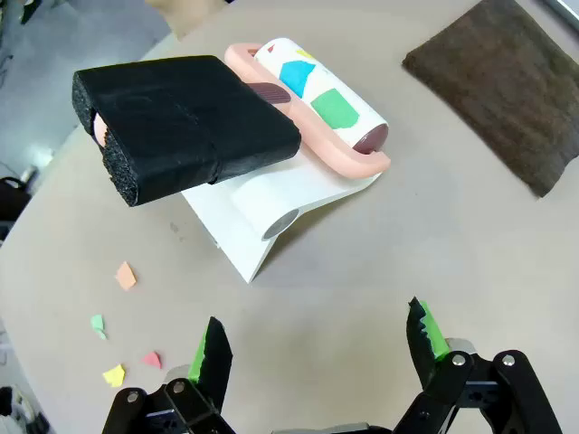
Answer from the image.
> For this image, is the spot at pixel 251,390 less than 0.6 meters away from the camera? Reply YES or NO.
YES
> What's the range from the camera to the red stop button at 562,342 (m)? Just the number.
Not in frame
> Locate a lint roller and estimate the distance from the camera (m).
317,100, 0.186 meters
